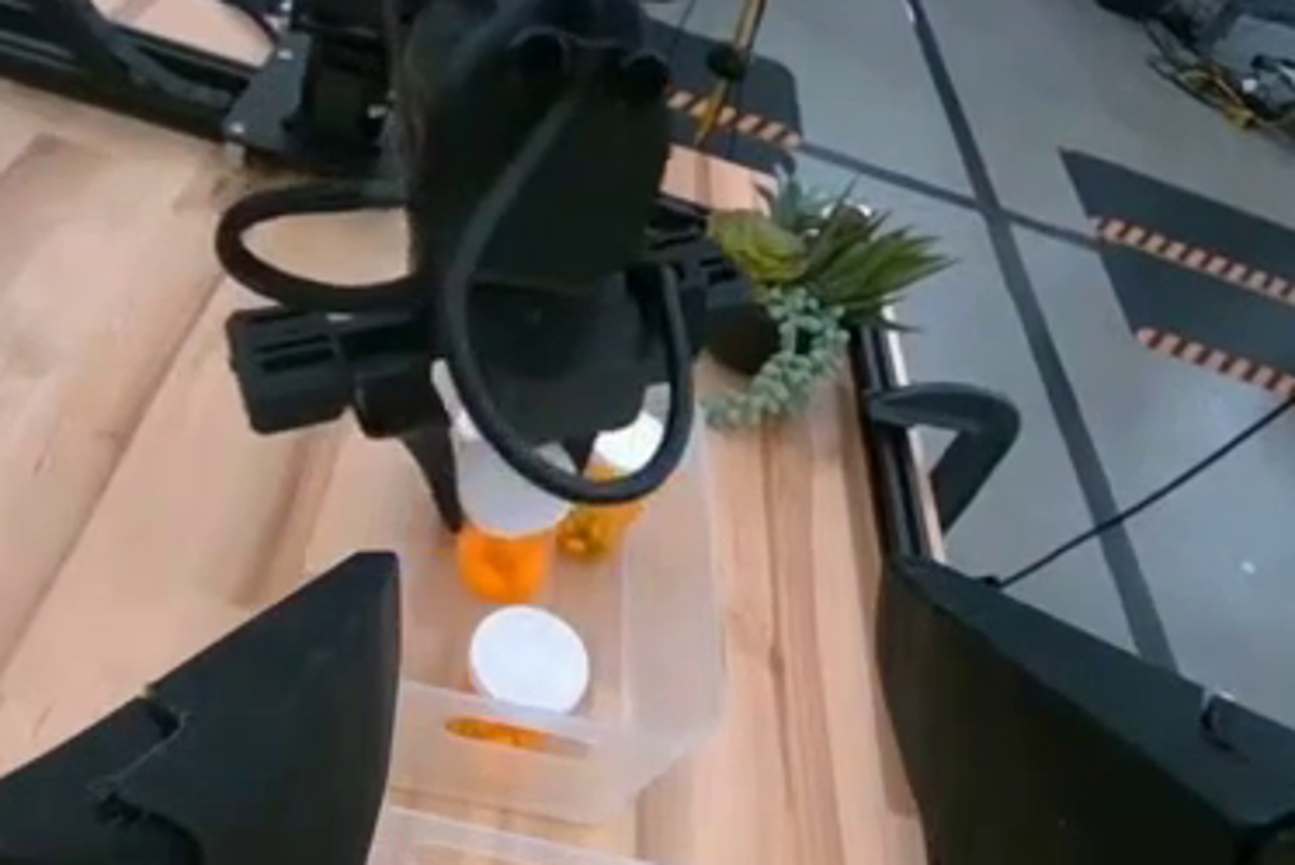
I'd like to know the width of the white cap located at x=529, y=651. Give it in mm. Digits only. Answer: 46
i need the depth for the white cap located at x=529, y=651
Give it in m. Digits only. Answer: 0.420
